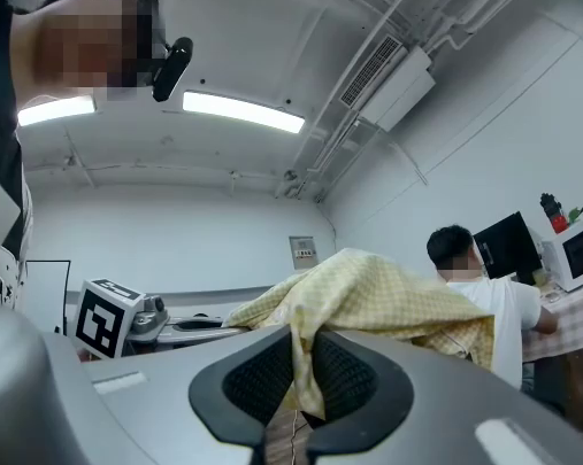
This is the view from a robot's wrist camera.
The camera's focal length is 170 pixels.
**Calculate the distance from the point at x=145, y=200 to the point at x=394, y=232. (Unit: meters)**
3.600 meters

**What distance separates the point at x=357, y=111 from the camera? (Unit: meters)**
1.729 meters

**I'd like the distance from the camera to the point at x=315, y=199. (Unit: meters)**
3.439 meters

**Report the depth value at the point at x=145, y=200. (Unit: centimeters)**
219.9 centimeters

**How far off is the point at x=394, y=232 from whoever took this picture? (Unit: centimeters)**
207.3 centimeters

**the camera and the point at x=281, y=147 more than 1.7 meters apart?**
yep

